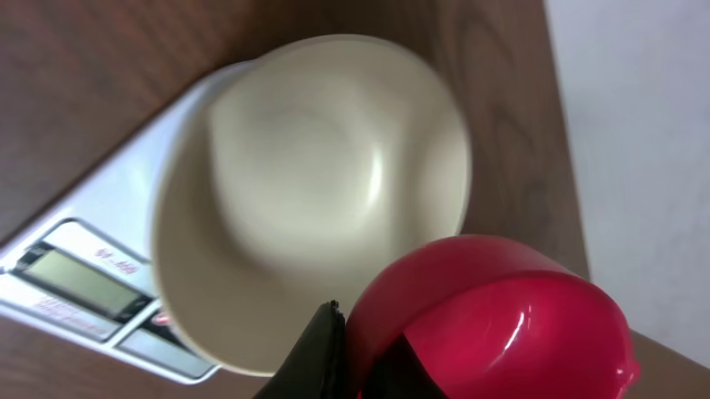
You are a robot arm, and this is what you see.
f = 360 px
The range from the camera to point (77,369) is 8.8 inches.
The range from the camera to point (670,169) is 15.6 inches.
The range from the camera to point (120,262) is 7.8 inches.
The range from the camera to point (625,193) is 18.6 inches.
The range from the camera to point (579,144) is 18.4 inches.
The range from the camera to point (464,278) is 3.0 inches.
